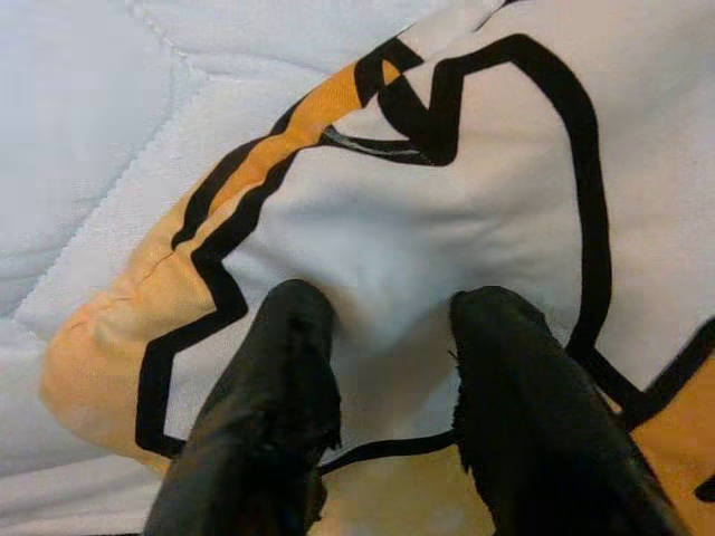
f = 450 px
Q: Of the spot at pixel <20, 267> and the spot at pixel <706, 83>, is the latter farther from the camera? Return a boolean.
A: false
